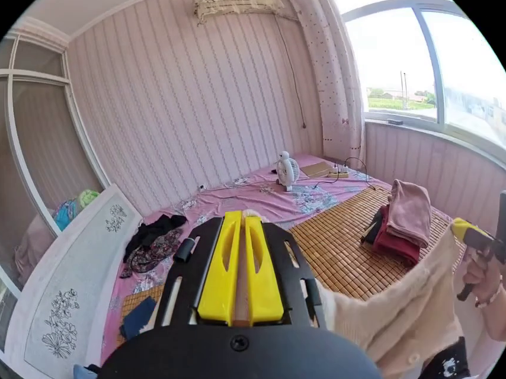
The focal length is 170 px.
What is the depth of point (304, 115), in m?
2.079
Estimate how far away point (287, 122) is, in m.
2.089
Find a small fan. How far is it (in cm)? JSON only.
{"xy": [288, 170], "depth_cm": 145.2}
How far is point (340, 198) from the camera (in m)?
1.249
